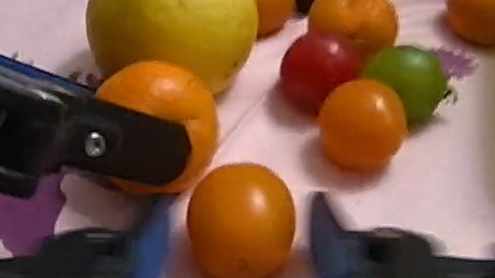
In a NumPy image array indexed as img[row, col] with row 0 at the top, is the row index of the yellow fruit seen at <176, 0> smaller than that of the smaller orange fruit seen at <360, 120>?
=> Yes
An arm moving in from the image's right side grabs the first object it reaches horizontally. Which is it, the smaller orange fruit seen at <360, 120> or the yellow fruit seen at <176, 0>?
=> The smaller orange fruit
